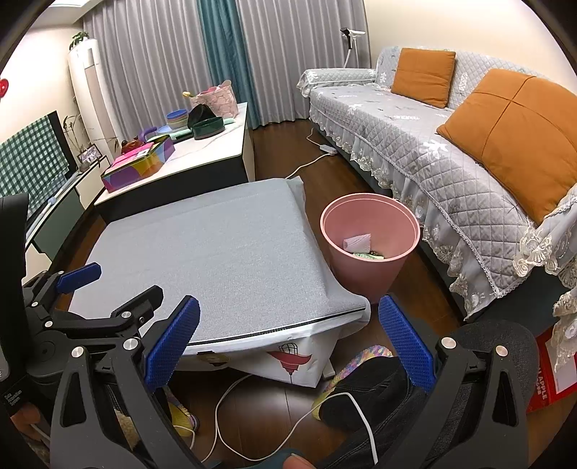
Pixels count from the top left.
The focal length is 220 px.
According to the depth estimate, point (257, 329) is 32 cm from the camera.
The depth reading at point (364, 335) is 57 cm.
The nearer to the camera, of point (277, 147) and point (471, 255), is point (471, 255).
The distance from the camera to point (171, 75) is 160 cm.
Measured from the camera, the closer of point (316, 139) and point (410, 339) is point (410, 339).
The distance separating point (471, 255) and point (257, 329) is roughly 52 cm.
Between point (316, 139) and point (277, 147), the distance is 33 cm.
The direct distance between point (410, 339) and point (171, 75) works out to 262 cm.
